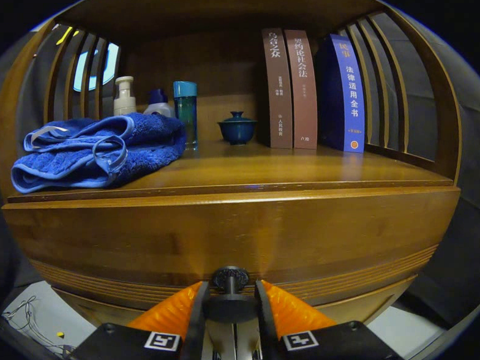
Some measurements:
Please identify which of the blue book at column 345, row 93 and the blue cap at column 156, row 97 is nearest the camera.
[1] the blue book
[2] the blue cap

[1]

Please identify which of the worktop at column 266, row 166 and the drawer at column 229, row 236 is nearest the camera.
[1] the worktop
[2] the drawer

[2]

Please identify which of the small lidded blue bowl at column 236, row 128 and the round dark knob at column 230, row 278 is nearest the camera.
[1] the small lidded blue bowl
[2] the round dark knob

[2]

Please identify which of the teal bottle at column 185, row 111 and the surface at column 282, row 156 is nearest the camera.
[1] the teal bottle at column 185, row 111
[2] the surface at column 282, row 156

[2]

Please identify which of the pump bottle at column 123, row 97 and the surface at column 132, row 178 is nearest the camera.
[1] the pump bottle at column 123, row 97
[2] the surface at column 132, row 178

[2]

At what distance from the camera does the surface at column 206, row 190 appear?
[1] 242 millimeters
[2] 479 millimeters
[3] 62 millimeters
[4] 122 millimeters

[4]

